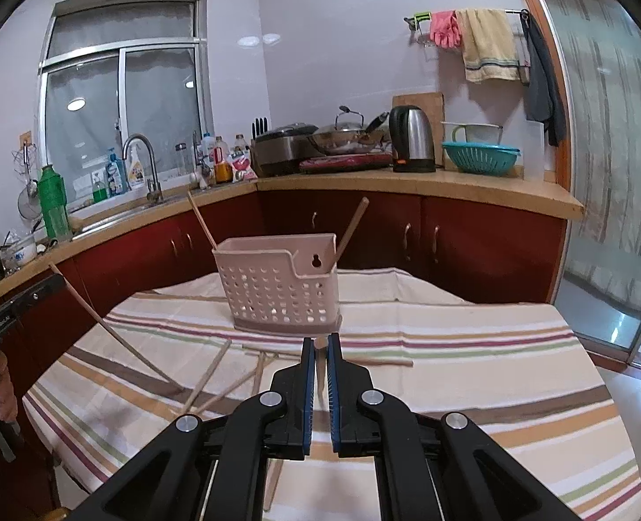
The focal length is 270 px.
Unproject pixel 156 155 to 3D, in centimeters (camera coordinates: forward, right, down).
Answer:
(132.5, -98.1, -64.6)

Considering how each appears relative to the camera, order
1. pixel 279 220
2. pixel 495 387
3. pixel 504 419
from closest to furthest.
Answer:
pixel 504 419 < pixel 495 387 < pixel 279 220

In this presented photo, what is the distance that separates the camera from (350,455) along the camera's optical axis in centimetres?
6.4

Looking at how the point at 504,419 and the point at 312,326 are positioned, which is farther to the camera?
the point at 312,326

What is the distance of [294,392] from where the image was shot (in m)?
0.084

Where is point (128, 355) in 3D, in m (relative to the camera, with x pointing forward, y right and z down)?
(0.380, -0.353, 0.168)

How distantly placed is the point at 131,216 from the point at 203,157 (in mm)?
698

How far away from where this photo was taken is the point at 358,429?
6.8cm

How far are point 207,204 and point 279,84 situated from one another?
1.149m

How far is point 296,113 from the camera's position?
1535 mm

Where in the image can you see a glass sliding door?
(617, 158)

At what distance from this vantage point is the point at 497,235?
53.8 centimetres

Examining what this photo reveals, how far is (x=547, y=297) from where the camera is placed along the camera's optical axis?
0.483 meters

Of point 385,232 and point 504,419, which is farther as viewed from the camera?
point 385,232

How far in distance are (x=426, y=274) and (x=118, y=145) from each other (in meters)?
1.657

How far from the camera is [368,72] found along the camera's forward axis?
1123mm

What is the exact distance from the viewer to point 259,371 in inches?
13.41

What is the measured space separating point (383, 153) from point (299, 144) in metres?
0.382

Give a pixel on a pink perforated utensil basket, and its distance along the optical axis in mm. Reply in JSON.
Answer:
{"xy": [282, 290], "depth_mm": 384}
